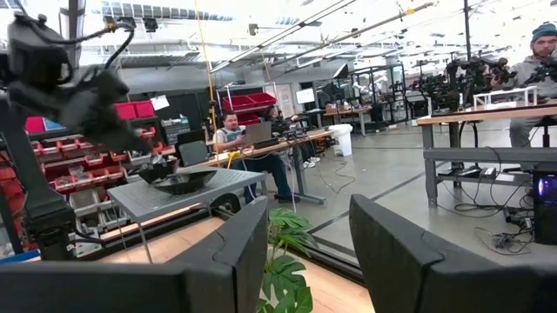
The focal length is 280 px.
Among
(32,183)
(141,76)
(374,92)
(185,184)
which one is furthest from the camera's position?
(374,92)

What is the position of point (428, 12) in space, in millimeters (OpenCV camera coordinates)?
(2394, -2353, 4504)

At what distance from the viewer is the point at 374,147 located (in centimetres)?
508.5

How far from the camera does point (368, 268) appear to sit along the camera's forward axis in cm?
8.8

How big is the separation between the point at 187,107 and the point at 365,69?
312.8cm

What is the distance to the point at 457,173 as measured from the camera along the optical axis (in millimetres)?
2515

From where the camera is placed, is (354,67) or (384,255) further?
(354,67)

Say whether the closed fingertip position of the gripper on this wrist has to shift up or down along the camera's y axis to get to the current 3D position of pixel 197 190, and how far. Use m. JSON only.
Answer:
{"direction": "down", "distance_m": 0.037}

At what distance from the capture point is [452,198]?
101.10 inches

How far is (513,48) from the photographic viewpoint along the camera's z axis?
12.800ft

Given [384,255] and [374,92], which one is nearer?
[384,255]

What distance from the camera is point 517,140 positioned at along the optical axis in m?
2.195

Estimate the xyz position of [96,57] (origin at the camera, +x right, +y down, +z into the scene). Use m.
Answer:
(-2.578, -1.422, 3.938)

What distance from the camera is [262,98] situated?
12.526ft

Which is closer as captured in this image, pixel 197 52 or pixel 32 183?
pixel 32 183

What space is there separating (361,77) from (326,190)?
2761 millimetres

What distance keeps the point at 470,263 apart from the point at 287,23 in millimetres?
4957

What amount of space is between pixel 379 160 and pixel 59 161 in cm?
384.1

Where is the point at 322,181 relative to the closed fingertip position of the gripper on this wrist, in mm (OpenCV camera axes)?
(558, 279, 3655)

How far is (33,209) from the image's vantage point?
0.571 meters

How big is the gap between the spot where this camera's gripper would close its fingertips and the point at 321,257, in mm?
384

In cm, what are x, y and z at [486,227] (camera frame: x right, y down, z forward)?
(148.6, 49.4, 201.7)

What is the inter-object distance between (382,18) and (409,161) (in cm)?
247.9

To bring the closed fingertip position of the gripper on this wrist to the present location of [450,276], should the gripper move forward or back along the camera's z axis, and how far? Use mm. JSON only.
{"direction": "back", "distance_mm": 57}

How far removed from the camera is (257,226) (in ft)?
0.260

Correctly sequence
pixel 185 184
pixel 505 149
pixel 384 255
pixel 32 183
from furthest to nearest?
pixel 505 149
pixel 32 183
pixel 185 184
pixel 384 255

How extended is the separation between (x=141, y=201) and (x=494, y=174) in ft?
8.685
